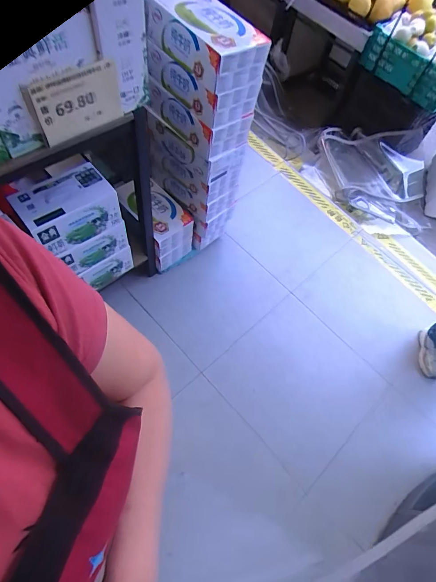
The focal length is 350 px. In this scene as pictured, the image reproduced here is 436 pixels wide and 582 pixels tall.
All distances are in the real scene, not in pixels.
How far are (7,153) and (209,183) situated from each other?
2.453 ft

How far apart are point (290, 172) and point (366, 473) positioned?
5.922 feet

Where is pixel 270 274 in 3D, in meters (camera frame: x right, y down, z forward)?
(0.282, -0.088, 1.876)

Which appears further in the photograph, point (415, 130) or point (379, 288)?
point (415, 130)

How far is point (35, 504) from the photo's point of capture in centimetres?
21.6

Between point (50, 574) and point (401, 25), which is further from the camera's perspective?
point (401, 25)

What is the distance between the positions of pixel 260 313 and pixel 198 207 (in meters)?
0.608

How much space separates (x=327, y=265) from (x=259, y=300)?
1.380 ft

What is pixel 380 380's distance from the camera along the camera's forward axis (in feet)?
5.147

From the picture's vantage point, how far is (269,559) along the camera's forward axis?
114.4cm

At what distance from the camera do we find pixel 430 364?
5.297 feet

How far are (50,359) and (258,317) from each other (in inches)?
61.35

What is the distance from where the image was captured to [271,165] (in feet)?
7.642

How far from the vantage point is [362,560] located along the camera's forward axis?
3.535 ft

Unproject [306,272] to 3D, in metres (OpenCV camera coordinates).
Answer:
(0.476, -0.099, 1.861)

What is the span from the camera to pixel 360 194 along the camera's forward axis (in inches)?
88.49

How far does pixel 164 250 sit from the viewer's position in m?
1.654

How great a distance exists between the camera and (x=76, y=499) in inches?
9.49

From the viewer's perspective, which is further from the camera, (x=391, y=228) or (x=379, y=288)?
(x=391, y=228)

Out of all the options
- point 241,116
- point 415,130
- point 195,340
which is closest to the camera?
point 241,116

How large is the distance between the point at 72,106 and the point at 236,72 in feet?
1.739

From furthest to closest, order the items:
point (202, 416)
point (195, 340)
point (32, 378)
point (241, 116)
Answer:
point (195, 340) → point (202, 416) → point (241, 116) → point (32, 378)

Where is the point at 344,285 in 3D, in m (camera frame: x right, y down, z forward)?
(0.656, -0.031, 1.801)
